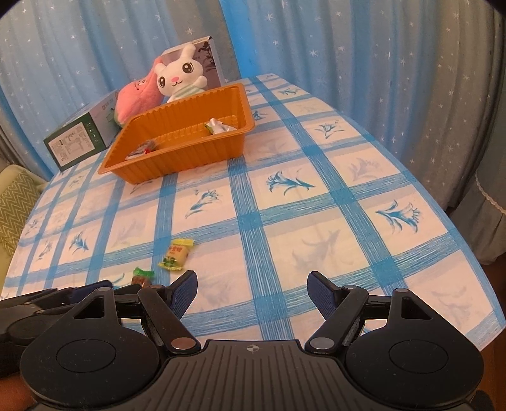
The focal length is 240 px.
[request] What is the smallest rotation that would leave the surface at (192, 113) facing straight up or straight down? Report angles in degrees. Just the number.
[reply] 80
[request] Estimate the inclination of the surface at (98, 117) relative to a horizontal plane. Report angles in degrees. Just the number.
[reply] 89
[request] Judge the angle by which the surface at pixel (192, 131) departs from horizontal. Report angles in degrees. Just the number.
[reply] 5
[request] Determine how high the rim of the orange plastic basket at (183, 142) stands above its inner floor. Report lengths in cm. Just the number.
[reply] 6.4
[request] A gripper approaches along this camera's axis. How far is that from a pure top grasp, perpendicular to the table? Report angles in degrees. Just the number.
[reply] 45
